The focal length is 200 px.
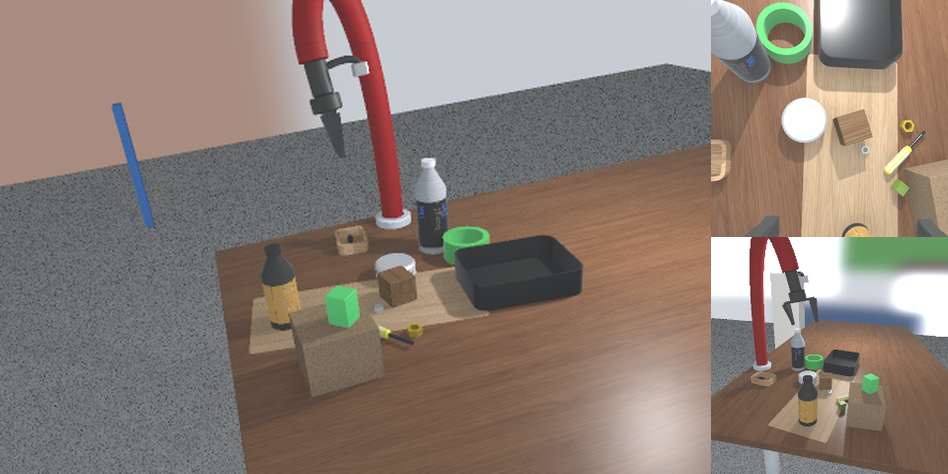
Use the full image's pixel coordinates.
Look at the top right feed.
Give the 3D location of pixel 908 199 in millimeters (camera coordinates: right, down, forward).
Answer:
(173, 177, 436)

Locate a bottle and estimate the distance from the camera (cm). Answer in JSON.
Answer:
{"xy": [731, 38], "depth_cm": 25.6}

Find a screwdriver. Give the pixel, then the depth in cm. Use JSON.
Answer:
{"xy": [901, 156], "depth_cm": 42.3}

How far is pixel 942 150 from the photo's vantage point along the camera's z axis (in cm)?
45.4

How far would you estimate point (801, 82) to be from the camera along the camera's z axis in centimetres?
42.8

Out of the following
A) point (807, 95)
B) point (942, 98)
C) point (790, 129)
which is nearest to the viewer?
point (790, 129)

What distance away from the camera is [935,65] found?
46.9cm

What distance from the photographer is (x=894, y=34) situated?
43.6 cm

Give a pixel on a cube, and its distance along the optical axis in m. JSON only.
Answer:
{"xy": [852, 128], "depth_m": 0.377}

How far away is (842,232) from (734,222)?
20.6cm

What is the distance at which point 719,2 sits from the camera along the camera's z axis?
0.721 feet

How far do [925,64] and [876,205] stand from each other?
33.6 cm

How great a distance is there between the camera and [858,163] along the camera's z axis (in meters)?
0.429

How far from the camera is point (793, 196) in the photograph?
0.409 metres

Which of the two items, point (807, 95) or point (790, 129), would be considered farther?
point (807, 95)

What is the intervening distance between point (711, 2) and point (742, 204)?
33.6 centimetres

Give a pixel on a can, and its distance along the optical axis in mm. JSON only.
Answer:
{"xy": [804, 120], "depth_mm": 388}

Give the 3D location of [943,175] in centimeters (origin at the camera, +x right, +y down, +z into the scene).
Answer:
(20.1, 9.9, 34.8)

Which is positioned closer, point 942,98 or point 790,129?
point 790,129

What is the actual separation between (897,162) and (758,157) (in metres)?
0.281

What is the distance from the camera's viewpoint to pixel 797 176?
413mm

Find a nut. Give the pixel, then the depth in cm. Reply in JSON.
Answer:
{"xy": [867, 149], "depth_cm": 42.7}
